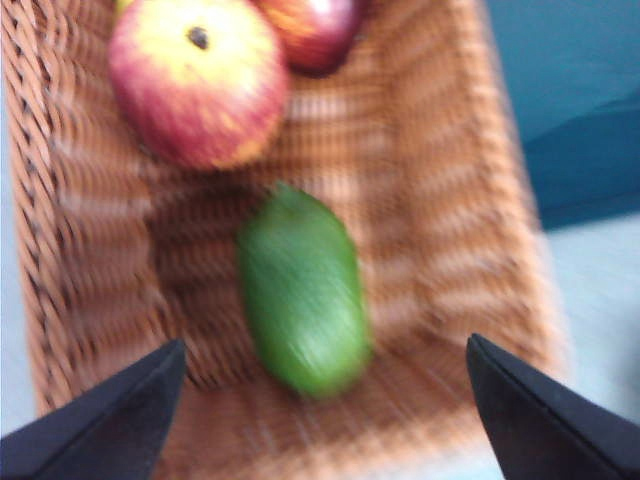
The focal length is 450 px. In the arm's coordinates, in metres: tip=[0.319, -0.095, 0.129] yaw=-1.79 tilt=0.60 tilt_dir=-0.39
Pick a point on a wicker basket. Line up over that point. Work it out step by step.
Wicker basket: at (40, 250)
Going straight down, the gripper lands at: (315, 349)
Offset right in the image ≈ -0.097 m
Offset up in the image ≈ 0.035 m
Image right, in the arm's axes = (cos(yaw), sin(yaw)) = (cos(-1.79), sin(-1.79)) = (-0.217, -0.976)
Image up, in the arm's axes = (-sin(yaw), cos(yaw)) = (0.976, -0.217)
Move = offset right × image right + offset up × image up = -0.097 × (-0.217, -0.976) + 0.035 × (0.976, -0.217) = (0.055, 0.087) m
New position = tip + move = (0.319, -0.095) + (0.055, 0.087) = (0.374, -0.008) m
Distance to move = √(0.055² + 0.087²) = 0.103 m
Lined up already (within 0.02 m)? 0.103 ≥ 0.02, so no
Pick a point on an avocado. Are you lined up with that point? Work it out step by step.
Avocado: at (300, 295)
Going straight down, the gripper lands at: (315, 349)
Offset right in the image ≈ -0.006 m
Offset up in the image ≈ 0.020 m
Image right, in the arm's axes = (cos(yaw), sin(yaw)) = (cos(-1.79), sin(-1.79)) = (-0.217, -0.976)
Image up, in the arm's axes = (-sin(yaw), cos(yaw)) = (0.976, -0.217)
Move = offset right × image right + offset up × image up = -0.006 × (-0.217, -0.976) + 0.020 × (0.976, -0.217) = (0.021, 0.002) m
New position = tip + move = (0.319, -0.095) + (0.021, 0.002) = (0.340, -0.093) m
Distance to move = √(0.021² + 0.002²) = 0.021 m
Lined up (within 0.02 m)? 0.021 ≥ 0.02, so no
